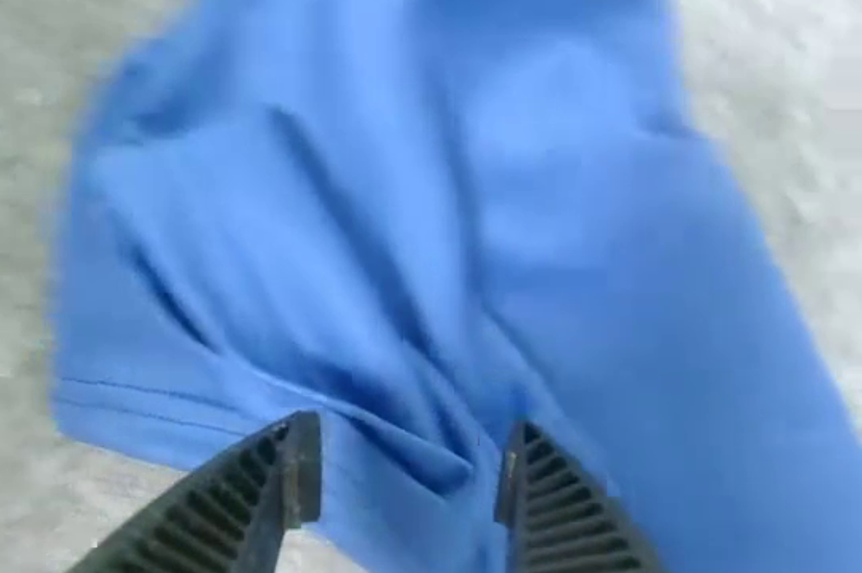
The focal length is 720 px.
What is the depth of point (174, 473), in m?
0.186
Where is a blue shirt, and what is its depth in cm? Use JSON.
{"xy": [399, 222], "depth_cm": 16.3}
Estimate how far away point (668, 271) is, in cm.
18.3
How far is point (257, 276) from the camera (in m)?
0.166
